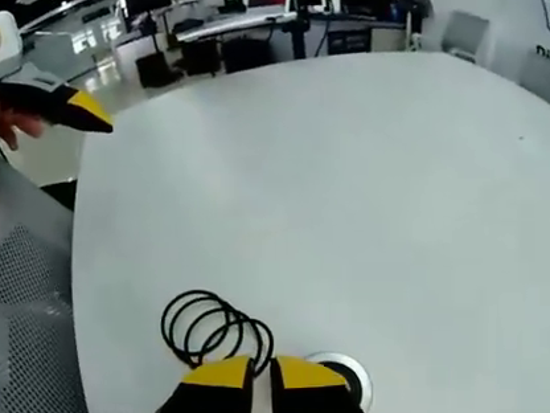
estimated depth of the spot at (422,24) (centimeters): 173.4
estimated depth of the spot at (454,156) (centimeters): 26.9
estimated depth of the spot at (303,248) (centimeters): 19.0
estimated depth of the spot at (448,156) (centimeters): 26.9
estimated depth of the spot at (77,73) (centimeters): 376.2
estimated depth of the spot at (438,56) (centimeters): 75.2
